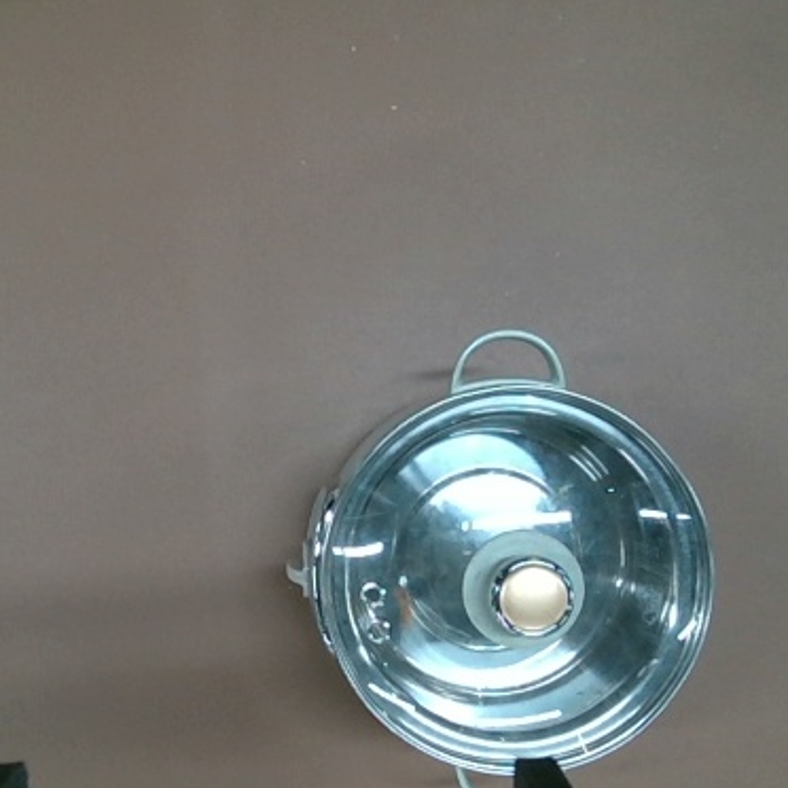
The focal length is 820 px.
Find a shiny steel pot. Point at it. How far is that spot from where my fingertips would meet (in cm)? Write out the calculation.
Where the fingertips would meet: at (273, 774), depth ≈ 16.4 cm
Shiny steel pot: at (503, 572), depth ≈ 46.3 cm
Ahead = object depth - fingertip depth = 46.3 - 16.4 = 29.9 cm
Right of the fingertips ≈ 11.0 cm
Down from the fingertips ≈ -0.5 cm
Total distance = √(ahead² + right² + down²) = √(29.9² + 11.0² + (-0.5)²) = 31.9 cm
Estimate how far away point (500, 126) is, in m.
0.628
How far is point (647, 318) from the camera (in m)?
0.627
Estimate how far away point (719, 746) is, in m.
0.633
